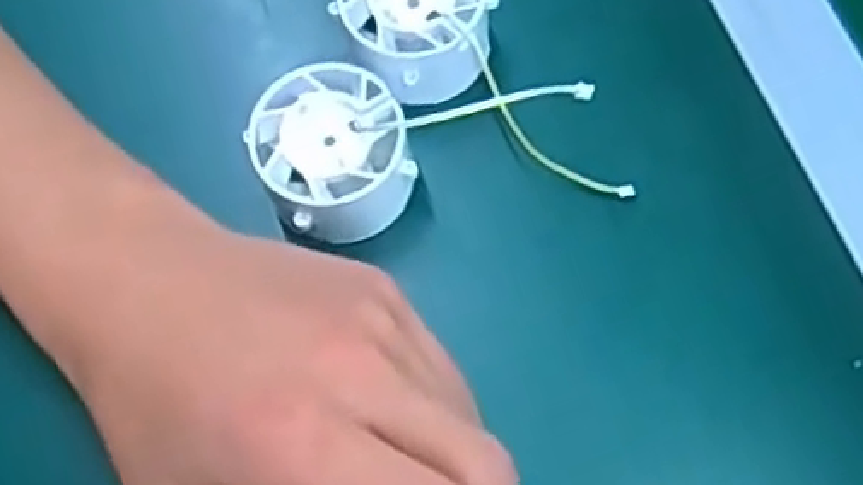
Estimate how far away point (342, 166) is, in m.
0.347
